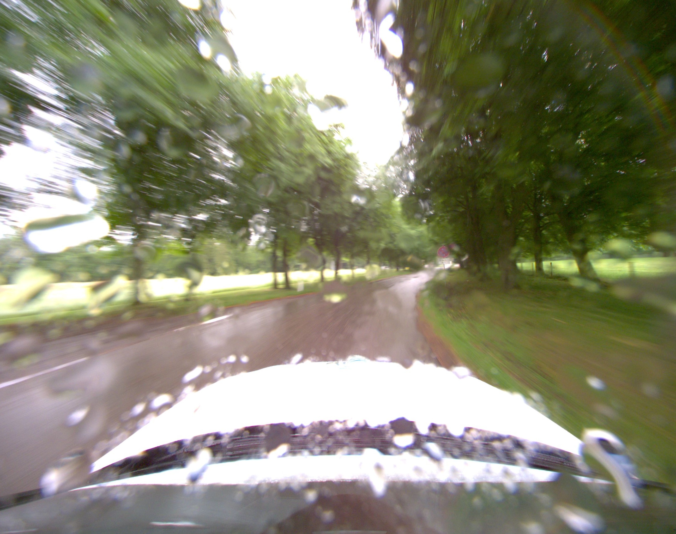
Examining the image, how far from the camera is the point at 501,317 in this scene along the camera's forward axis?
7666mm

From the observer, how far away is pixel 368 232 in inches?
1245

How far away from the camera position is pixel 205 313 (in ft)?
28.1

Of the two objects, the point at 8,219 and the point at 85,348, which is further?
the point at 8,219

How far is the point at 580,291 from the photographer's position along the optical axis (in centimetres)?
1212

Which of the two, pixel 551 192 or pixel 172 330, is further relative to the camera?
pixel 551 192

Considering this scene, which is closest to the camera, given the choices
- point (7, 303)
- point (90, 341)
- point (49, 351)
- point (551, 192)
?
point (49, 351)

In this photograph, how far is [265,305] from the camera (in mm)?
9976

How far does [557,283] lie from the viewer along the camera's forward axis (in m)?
17.1

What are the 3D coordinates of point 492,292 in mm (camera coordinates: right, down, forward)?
(7598, 1333, 12822)

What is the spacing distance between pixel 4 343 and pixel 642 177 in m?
21.1

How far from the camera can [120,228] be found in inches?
579

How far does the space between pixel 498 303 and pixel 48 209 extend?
60.7ft

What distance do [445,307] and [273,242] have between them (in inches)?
713

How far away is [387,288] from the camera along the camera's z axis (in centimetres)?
1632

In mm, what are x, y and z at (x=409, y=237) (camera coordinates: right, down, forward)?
(13072, -5441, 49335)

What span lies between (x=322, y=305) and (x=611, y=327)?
7837 mm

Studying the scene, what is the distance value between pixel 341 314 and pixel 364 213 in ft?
50.5

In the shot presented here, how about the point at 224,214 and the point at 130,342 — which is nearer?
the point at 130,342

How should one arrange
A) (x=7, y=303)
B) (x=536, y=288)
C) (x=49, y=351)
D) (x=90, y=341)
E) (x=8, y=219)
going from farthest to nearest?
1. (x=7, y=303)
2. (x=536, y=288)
3. (x=8, y=219)
4. (x=90, y=341)
5. (x=49, y=351)

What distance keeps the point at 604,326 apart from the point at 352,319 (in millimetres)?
5711

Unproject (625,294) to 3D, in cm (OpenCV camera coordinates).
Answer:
(1213, 122, 1085)

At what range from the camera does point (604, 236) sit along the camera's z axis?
66.0ft
